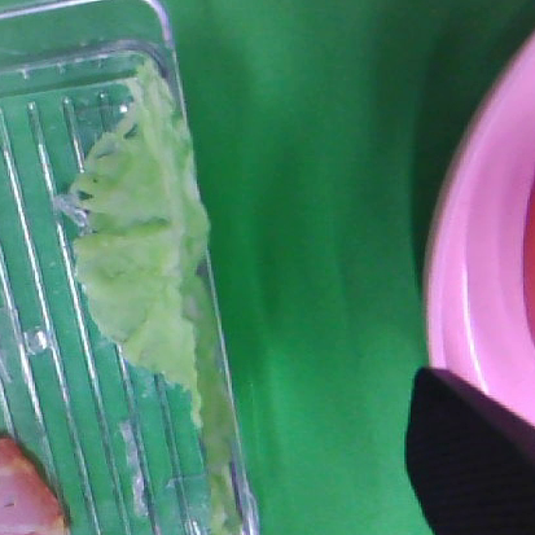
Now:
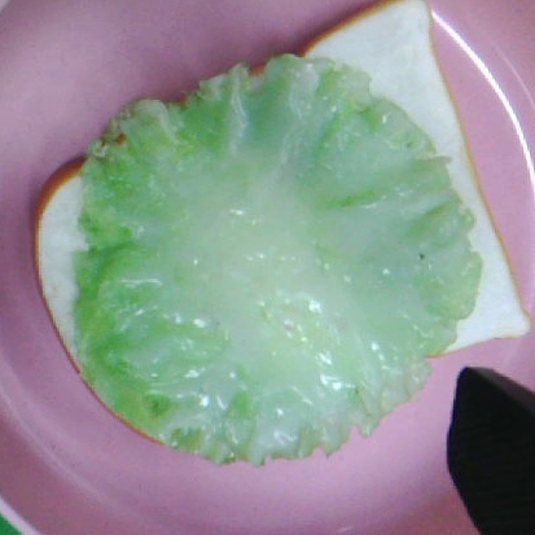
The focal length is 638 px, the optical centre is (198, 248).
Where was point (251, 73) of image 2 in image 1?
out of view
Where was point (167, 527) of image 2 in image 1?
out of view
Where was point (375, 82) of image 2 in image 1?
out of view
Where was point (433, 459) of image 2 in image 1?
out of view
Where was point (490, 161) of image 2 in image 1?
out of view
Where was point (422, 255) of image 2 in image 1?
out of view
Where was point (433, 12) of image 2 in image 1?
out of view
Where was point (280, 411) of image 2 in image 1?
out of view
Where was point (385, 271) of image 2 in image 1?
out of view
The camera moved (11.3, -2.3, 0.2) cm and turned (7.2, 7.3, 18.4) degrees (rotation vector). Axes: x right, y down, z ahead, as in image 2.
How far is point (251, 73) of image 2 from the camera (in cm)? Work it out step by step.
In image 1: out of view, so can't triangulate
Depth by eye: about 17.5 cm
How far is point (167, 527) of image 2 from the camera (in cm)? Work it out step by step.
In image 1: out of view, so can't triangulate
Depth by eye: about 19.9 cm
